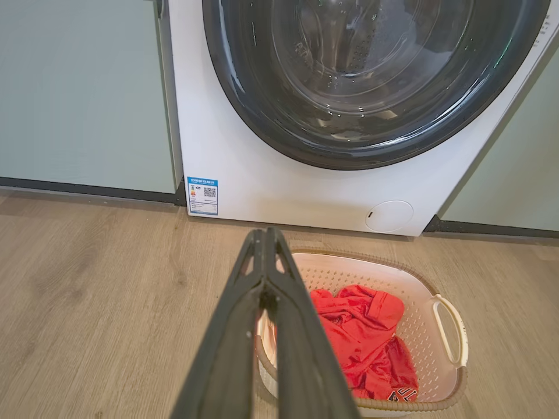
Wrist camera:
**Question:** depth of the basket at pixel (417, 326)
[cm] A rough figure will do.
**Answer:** About 50 cm.

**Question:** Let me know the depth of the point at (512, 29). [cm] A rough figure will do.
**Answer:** About 40 cm.

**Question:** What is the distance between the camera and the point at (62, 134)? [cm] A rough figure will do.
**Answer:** About 55 cm.

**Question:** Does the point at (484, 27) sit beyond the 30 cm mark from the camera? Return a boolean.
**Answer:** True

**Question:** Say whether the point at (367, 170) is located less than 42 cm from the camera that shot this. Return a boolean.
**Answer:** False

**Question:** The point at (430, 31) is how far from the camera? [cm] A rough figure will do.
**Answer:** About 44 cm.

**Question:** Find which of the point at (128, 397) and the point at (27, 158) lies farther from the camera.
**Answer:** The point at (27, 158).

